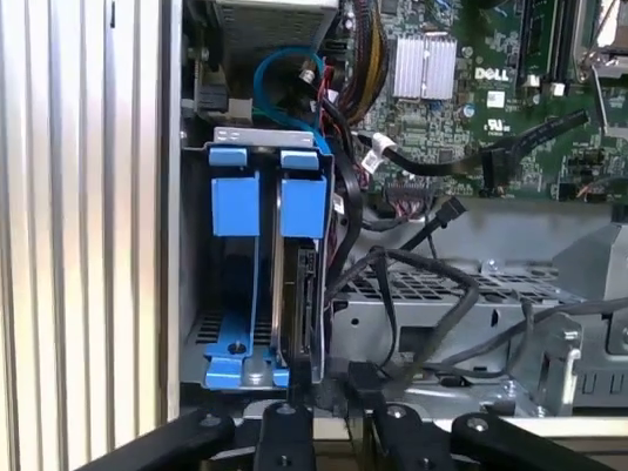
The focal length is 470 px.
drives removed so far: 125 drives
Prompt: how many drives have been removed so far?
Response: 125 drives have been removed so far.

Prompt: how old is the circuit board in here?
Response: i can't tell how old it is just from the photo.

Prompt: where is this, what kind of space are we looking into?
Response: inside an open computer case

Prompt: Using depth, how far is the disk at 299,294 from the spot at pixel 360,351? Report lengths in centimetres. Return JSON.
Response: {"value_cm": 8.4}

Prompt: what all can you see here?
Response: there's a green circuit board, a silver heatsink, blue plastic brackets in a metal bay, lots of cables, a ridged panel and black gripper fingers.

